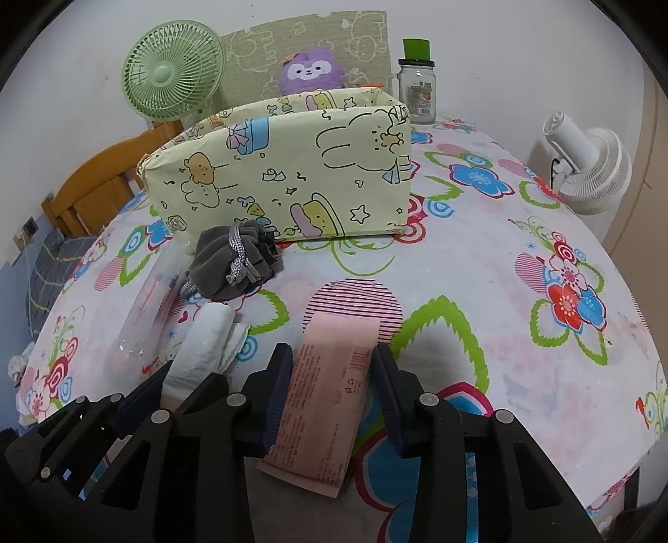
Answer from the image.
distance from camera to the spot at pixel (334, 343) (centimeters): 12.9
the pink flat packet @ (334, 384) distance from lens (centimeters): 11.3
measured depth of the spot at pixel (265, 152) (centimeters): 13.7
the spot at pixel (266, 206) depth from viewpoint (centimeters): 16.7
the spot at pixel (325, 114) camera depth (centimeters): 12.1
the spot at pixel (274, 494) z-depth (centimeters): 8.7
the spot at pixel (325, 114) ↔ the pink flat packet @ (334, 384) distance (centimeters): 14.2
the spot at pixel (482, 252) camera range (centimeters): 16.8
